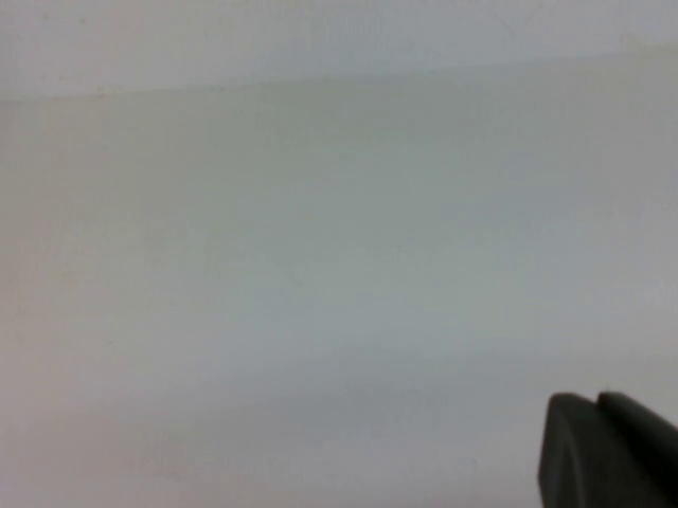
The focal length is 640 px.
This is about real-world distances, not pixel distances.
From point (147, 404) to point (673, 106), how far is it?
451 millimetres

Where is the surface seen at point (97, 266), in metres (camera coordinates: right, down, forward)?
(-0.143, -0.001, 0.388)

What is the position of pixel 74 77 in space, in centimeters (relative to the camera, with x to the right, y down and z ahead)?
(-21.9, -15.9, 54.1)

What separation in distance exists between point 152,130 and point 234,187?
0.359 ft

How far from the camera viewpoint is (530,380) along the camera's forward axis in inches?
12.40

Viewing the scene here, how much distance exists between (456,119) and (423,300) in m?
0.205

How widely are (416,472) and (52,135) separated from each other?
390 millimetres

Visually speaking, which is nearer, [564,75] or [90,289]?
[90,289]

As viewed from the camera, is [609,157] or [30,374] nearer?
[30,374]

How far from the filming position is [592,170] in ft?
1.468

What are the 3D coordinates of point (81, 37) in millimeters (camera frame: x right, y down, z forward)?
(-205, -185, 520)

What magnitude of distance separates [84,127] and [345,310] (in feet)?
0.957

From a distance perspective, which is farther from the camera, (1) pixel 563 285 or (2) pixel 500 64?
(2) pixel 500 64

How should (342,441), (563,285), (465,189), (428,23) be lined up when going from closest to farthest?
(342,441) < (563,285) < (465,189) < (428,23)

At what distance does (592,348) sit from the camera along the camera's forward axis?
0.329 metres

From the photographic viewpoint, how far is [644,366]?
12.59 inches

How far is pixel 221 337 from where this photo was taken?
342mm

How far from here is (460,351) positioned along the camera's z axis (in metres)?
0.330

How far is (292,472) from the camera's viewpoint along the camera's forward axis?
0.282 meters

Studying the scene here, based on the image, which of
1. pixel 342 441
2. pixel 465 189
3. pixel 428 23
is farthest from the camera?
pixel 428 23

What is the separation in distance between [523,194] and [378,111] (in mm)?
148

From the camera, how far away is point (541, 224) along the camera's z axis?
15.93 inches

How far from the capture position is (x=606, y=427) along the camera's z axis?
0.099 m
